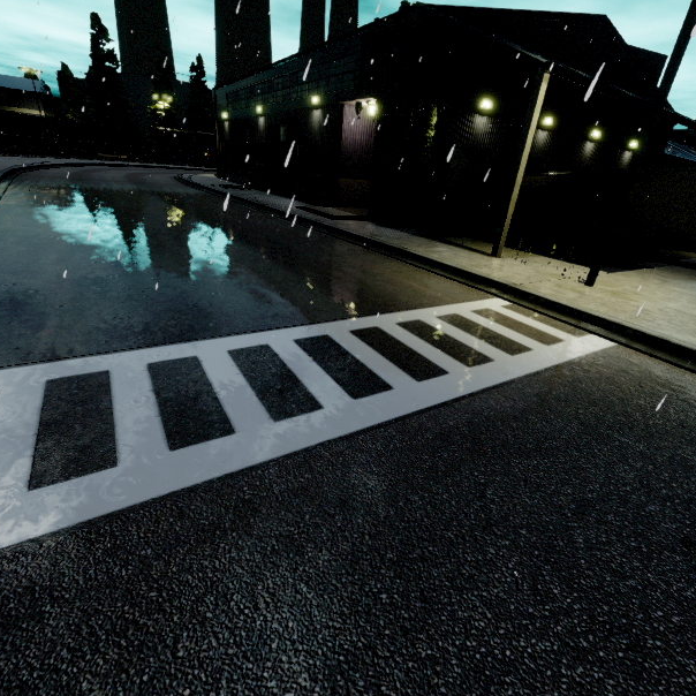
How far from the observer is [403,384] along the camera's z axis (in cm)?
505

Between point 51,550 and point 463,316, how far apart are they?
23.5ft

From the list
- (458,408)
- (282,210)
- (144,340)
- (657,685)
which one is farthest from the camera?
(282,210)

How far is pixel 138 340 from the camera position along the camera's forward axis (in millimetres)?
5504

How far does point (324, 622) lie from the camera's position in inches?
92.2

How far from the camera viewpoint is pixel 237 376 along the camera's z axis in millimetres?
4872

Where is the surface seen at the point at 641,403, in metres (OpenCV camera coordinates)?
(4.14, 0.79, 5.13)

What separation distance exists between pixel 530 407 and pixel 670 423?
182 cm

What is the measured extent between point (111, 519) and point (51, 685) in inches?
40.9

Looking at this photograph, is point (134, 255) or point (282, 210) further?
point (282, 210)

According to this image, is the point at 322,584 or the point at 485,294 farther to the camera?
the point at 485,294

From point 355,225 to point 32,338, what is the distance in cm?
1344

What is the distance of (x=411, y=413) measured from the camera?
4461 millimetres

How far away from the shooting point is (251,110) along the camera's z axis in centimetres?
2892

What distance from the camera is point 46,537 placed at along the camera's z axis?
8.85 ft

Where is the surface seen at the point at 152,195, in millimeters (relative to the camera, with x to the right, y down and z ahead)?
(-11529, -9030, 21986)

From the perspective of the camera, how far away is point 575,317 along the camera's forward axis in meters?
8.09

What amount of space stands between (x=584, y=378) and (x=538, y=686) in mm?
4638

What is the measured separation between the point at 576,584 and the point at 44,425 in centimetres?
493

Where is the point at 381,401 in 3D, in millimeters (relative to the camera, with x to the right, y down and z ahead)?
(431, 673, 4630)

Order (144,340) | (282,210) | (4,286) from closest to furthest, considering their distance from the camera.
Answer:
(144,340) → (4,286) → (282,210)

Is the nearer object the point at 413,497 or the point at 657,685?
the point at 657,685

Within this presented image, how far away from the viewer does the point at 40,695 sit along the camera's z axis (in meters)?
1.94
